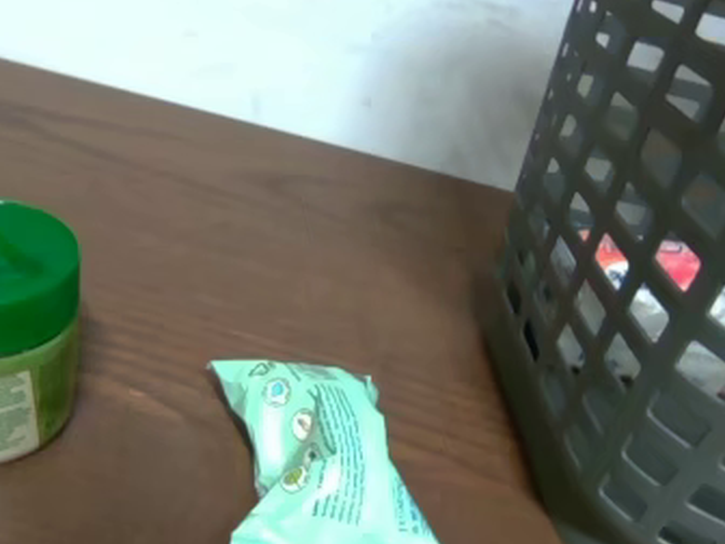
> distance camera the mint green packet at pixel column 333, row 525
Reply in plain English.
From the viewpoint of this photo, the mint green packet at pixel column 333, row 525 is 24.0 cm away.
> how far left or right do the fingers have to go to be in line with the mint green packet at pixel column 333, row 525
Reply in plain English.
The side offset from the fingertips to the mint green packet at pixel column 333, row 525 works out to 0.9 cm right.
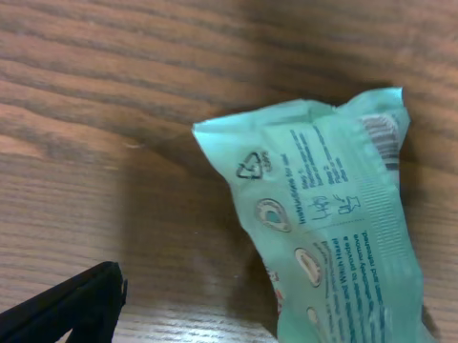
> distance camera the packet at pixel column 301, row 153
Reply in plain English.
From the viewpoint of this photo, the packet at pixel column 301, row 153 is 9.8 cm away.
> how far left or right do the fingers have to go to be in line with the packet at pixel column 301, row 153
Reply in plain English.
The side offset from the fingertips to the packet at pixel column 301, row 153 works out to 1.0 cm right.
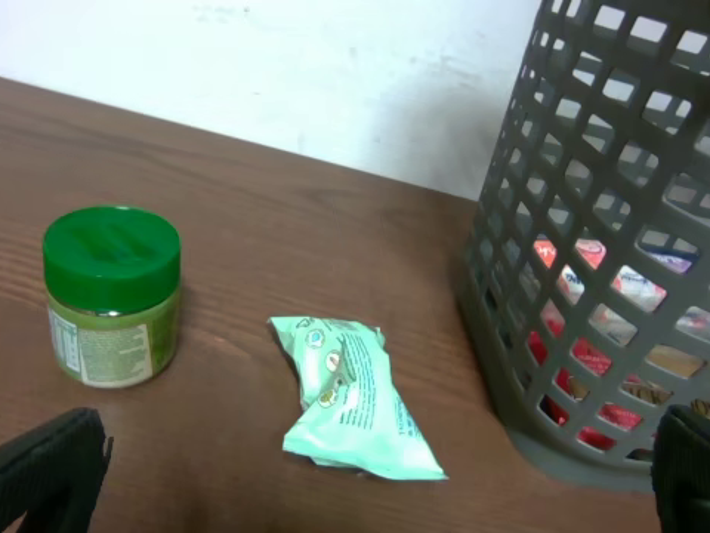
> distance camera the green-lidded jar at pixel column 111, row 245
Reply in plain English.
From the viewpoint of this photo, the green-lidded jar at pixel column 111, row 245 is 24.3 cm away.
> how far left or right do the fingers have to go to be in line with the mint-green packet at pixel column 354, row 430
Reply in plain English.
The side offset from the fingertips to the mint-green packet at pixel column 354, row 430 works out to 0.9 cm right.
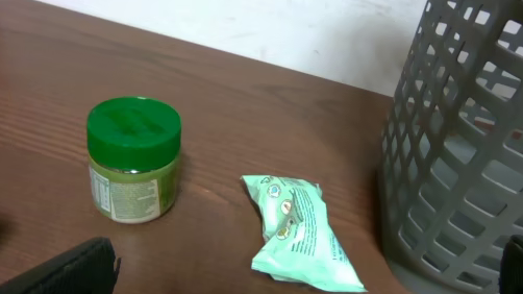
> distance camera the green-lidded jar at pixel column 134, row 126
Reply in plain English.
From the viewpoint of this photo, the green-lidded jar at pixel column 134, row 126 is 24.3 cm away.
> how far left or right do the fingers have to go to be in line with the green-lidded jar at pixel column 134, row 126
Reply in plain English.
The side offset from the fingertips to the green-lidded jar at pixel column 134, row 126 works out to 10.3 cm left.
